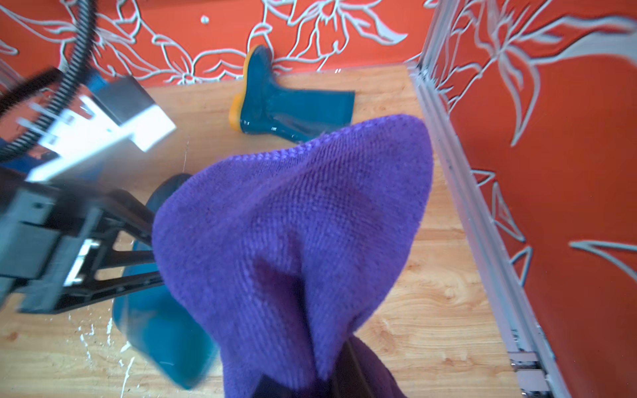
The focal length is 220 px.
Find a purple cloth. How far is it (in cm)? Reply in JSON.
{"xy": [292, 213], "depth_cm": 7.1}
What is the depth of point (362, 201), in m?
0.074
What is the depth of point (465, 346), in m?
0.309
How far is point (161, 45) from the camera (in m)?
0.572
